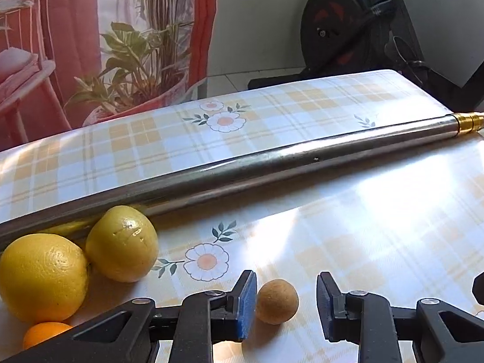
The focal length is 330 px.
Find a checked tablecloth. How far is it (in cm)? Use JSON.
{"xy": [379, 220], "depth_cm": 26.6}
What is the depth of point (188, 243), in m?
0.224
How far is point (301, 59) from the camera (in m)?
1.426
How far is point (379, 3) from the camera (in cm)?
87.1
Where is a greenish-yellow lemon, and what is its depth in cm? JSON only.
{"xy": [122, 244], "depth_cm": 17.3}
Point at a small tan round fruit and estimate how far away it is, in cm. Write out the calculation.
Location: (276, 301)
Edges: (276, 325), (279, 278)
Size in the image = sqrt((279 - 276)^2 + (325 - 278)^2) = 47 px
Actual size ≈ 2.8 cm
Distance from the camera = focal length * actual size / size in the image = 330 * 2.8 / 47 = 19.7 cm
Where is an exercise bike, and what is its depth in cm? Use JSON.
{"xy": [379, 13], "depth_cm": 88.0}
